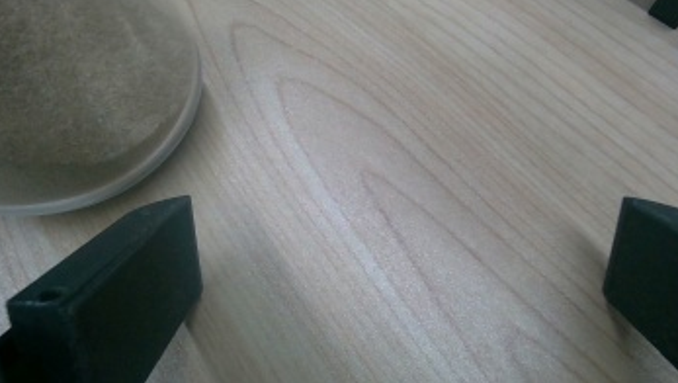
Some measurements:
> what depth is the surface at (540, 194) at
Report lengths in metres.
Around 0.098 metres.
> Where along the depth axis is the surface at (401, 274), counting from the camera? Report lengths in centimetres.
Around 9.1 centimetres.
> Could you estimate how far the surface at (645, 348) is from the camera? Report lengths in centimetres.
Around 8.1 centimetres.
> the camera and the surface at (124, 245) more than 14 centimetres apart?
No.
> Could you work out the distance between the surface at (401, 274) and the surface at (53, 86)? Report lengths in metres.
Around 0.080 metres.
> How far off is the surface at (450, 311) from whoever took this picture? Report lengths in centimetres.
Around 8.7 centimetres.
